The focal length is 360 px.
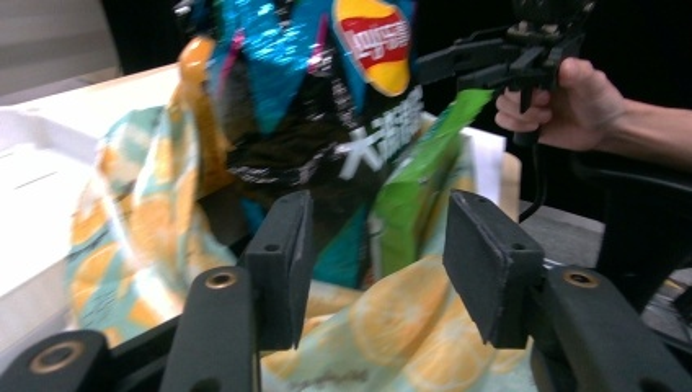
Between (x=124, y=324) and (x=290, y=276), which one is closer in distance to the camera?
(x=290, y=276)

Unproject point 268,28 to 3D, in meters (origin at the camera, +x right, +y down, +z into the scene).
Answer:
(-0.030, -0.065, 0.136)

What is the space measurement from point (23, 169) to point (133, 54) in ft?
4.025

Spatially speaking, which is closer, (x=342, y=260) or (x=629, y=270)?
(x=342, y=260)

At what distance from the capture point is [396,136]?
18.0 centimetres

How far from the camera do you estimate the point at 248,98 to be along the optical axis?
0.144 meters

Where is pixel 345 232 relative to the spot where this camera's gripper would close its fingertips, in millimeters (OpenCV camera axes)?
(-10, 10, 55)

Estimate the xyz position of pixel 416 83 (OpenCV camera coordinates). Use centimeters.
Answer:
(4.3, -6.8, 21.4)

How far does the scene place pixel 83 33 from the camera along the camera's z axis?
58.83 inches

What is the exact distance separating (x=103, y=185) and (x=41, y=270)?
5.6 cm

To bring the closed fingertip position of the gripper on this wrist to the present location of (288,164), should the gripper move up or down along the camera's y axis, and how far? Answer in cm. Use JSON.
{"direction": "up", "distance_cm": 2.2}

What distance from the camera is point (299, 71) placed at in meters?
0.140

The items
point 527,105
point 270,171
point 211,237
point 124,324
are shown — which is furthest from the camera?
point 527,105

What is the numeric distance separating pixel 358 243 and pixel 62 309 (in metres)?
0.180

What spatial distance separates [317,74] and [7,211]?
0.277 meters

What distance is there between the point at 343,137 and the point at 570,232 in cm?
164.0

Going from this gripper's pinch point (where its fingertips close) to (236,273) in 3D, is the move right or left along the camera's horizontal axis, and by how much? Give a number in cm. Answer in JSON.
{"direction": "left", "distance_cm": 3.1}

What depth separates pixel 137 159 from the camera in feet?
0.681

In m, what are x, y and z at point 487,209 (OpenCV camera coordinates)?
(0.036, 0.003, 0.090)

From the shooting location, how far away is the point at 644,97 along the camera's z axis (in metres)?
0.984

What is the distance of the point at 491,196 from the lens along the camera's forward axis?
1.262ft

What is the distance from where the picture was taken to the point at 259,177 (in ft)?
0.557

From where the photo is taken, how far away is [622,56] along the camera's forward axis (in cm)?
96.1

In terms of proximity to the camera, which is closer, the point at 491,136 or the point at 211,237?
the point at 211,237

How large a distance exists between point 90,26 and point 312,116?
1.876 meters

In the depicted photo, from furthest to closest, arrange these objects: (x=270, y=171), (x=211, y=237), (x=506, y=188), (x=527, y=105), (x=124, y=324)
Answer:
(x=506, y=188)
(x=527, y=105)
(x=211, y=237)
(x=270, y=171)
(x=124, y=324)

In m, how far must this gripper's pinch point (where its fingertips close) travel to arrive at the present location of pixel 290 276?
0.048
